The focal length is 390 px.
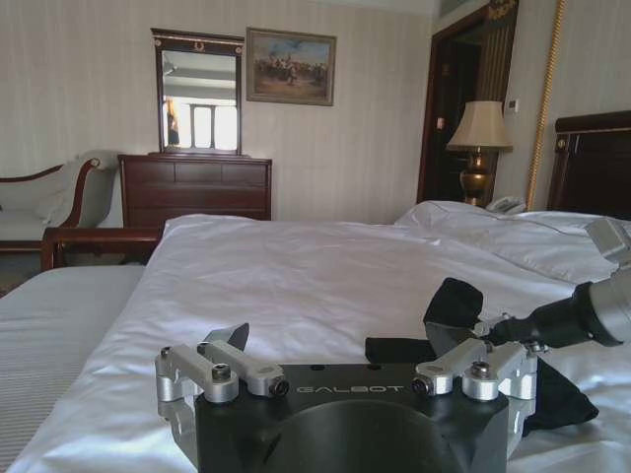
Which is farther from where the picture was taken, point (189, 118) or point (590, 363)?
point (189, 118)

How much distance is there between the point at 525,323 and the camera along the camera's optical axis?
435mm

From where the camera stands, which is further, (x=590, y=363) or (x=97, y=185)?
(x=97, y=185)

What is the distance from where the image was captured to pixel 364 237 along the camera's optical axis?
4.834ft

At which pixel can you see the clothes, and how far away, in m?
(557, 399), 0.463 m

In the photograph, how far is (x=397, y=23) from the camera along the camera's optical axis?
11.841 ft

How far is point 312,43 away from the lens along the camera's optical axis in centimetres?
345.2

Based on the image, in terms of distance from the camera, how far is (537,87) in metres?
2.452

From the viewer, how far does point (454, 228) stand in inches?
61.48

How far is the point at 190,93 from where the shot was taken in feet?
10.756

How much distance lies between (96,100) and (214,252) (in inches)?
109.59

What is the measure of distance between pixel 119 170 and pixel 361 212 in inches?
85.79

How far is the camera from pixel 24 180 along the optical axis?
9.946ft

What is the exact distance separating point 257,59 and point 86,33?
1.345 meters

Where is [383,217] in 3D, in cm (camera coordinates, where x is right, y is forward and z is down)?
(66.6, 397.5, -25.2)

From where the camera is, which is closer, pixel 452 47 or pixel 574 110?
pixel 574 110

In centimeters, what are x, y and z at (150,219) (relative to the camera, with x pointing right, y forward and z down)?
(-129.5, 301.2, -17.6)

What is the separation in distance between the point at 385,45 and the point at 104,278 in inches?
129.05
